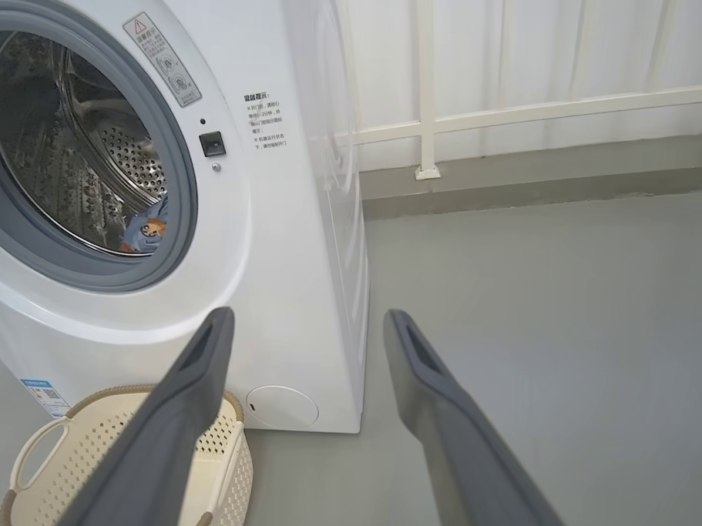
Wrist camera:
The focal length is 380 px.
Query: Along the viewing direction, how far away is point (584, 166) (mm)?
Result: 1107
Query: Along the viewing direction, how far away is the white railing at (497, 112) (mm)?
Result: 1055
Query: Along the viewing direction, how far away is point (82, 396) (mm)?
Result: 551
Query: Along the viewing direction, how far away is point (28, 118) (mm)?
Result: 462
